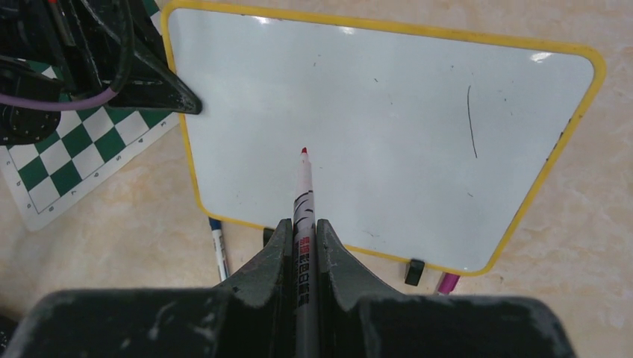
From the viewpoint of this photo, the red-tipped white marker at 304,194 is 15cm away.
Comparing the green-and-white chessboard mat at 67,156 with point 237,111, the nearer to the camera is point 237,111.
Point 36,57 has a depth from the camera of 27cm.
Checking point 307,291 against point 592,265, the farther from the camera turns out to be point 592,265.
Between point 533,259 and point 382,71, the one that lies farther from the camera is point 533,259.
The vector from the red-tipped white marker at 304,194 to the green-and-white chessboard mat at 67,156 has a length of 43cm.
